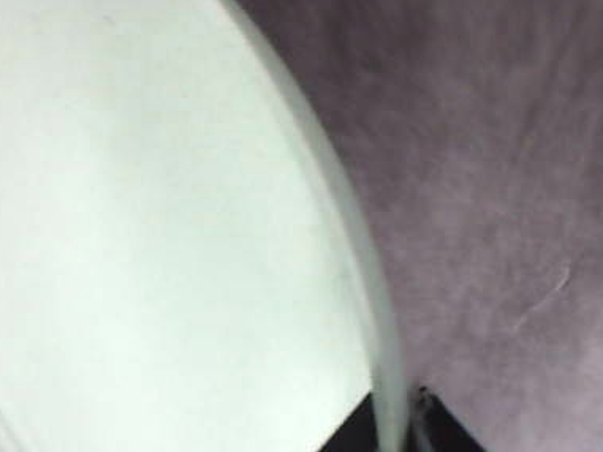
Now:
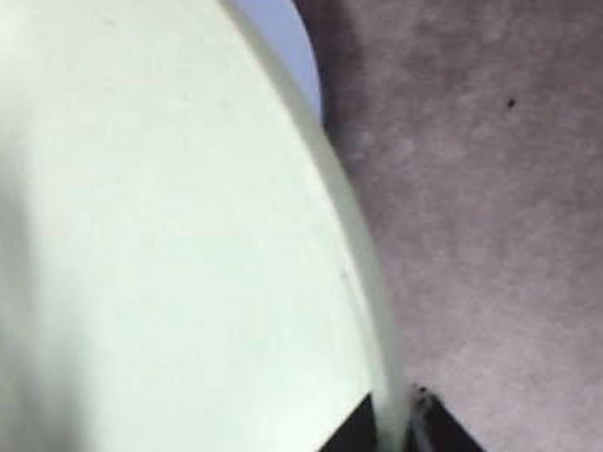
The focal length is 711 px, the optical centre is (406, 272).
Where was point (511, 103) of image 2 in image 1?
hidden
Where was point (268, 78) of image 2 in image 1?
moved
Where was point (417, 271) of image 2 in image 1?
hidden
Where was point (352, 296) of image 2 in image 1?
moved
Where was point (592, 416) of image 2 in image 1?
out of view
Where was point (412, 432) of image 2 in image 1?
on the gripper
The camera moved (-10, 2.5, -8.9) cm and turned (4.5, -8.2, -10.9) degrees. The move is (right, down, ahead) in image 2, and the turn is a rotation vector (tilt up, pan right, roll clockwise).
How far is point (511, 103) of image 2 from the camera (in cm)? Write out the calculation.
Same point in image 1: hidden, so can't triangulate
Depth ≈ 32.7 cm
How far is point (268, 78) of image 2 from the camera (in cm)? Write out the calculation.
Same point in image 1: it moved, so can't triangulate
Depth ≈ 11.1 cm
